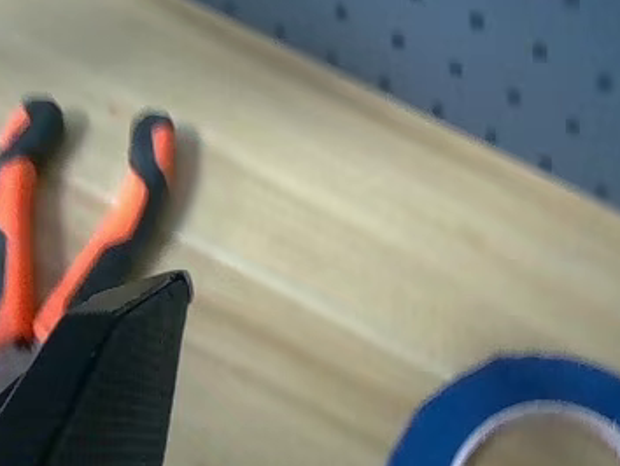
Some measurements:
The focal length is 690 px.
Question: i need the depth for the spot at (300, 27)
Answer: I'd say 28.5cm.

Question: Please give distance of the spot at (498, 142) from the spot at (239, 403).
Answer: Straight line: 14.8cm.

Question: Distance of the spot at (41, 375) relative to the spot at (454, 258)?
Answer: Looks like 20.5cm.

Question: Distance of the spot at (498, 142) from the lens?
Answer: Somewhere near 28.0cm.

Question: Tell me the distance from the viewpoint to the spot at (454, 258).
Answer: Maybe 26.0cm.

